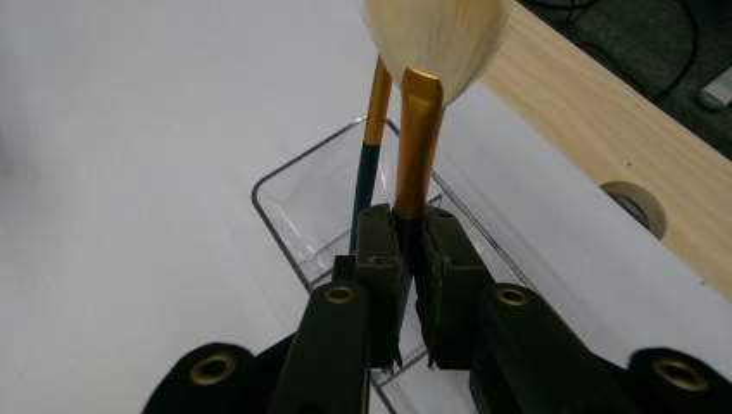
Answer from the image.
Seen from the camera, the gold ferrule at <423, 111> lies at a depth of 3.2 in.
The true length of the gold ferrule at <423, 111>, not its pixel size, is 1.4 in.
